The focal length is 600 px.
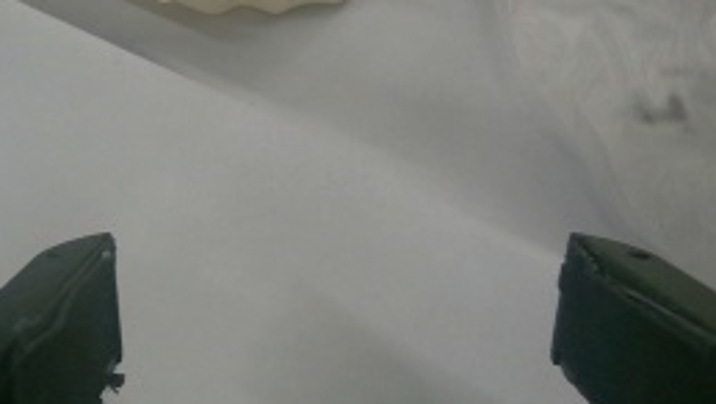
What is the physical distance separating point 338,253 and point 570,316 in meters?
0.07

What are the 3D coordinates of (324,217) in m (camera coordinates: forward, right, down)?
(0.162, -0.009, 0.004)

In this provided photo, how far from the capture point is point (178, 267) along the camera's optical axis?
15.2 centimetres

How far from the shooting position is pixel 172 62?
0.20m

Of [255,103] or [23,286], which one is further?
[255,103]

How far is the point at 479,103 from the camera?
0.19 metres

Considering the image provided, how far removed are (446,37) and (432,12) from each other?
1.3 centimetres

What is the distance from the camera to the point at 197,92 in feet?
0.62

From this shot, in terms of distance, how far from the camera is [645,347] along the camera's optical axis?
79 mm

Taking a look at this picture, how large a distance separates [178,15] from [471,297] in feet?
0.46

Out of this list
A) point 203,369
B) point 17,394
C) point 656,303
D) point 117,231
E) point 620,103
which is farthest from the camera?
point 620,103

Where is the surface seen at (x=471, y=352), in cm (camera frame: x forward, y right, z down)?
(14.1, 2.6, 3.5)

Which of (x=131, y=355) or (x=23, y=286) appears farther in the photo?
(x=131, y=355)

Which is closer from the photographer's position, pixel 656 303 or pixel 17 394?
pixel 17 394

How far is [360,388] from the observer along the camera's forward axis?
0.14m

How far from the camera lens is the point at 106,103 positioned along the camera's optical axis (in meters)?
0.18

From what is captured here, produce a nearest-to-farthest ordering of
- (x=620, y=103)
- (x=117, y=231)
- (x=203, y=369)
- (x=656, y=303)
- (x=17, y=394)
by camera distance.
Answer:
(x=17, y=394)
(x=656, y=303)
(x=203, y=369)
(x=117, y=231)
(x=620, y=103)

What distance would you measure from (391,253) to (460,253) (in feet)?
0.06

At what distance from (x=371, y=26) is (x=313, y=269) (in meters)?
0.09

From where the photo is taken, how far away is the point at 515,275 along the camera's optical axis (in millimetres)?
153

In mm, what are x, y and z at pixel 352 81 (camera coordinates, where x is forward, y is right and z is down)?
(191, -2, -37)

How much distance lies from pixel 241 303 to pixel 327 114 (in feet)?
0.22

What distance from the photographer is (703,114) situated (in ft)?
0.57
